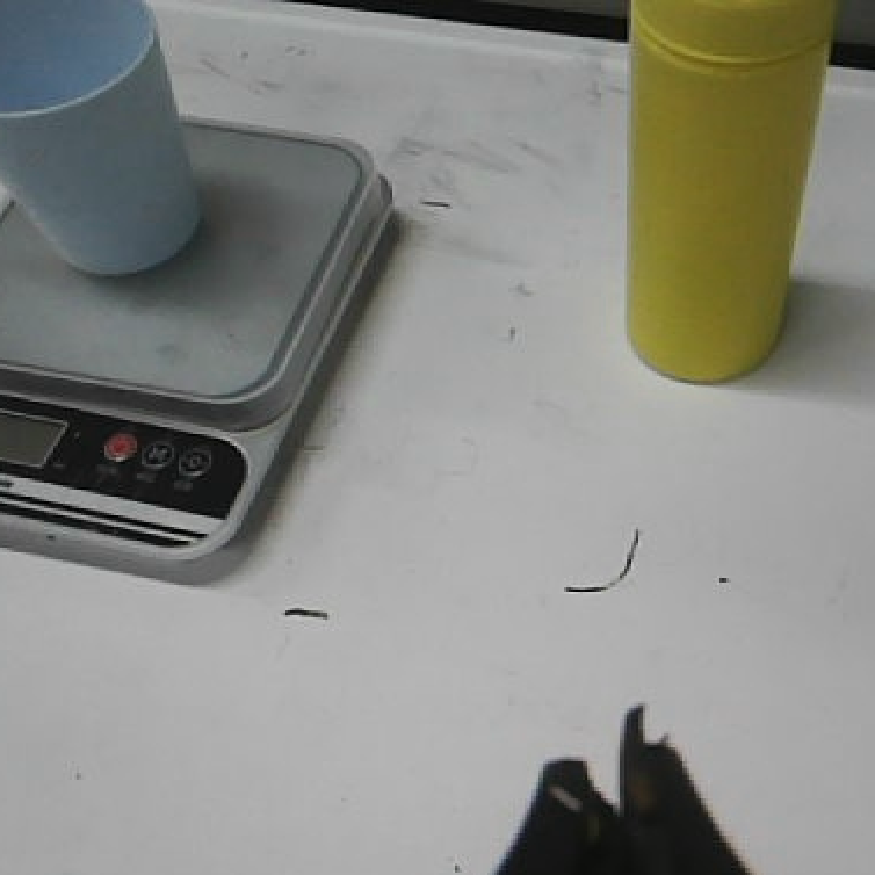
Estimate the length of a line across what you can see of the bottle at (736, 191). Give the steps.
True size: about 6.2 cm
Edges: (627, 190), (804, 193)
Size in pixels = sqrt((804 - 627)^2 + (193 - 190)^2) = 177 px
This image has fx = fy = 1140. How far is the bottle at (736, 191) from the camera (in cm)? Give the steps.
Depth = focal length * true size / size in pixels = 1140 * 6.2 / 177 = 39.9 cm
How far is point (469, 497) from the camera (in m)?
0.430
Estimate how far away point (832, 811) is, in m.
0.362
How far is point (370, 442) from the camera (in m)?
0.444
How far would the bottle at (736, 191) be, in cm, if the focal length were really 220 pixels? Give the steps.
Depth = focal length * true size / size in pixels = 220 * 6.2 / 177 = 7.7 cm
